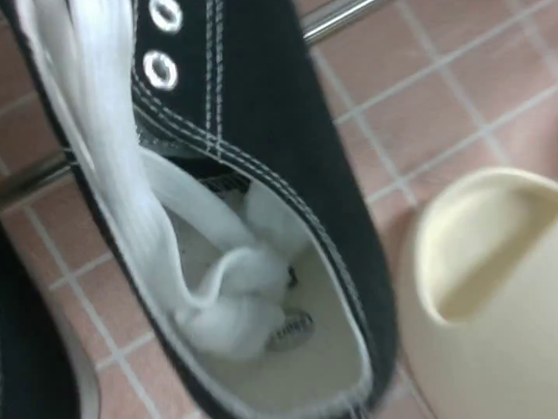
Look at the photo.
Q: Would you say the point at (359, 29) is behind the point at (550, 195), depth-wise, from the camera's view?
A: yes
Q: The point at (337, 246) and the point at (542, 159): which one is nearer to the camera?
A: the point at (337, 246)
Q: Distance of the point at (430, 247) from the lens? In centimetres, please. Round it. Don't use digits.
A: twenty-eight centimetres
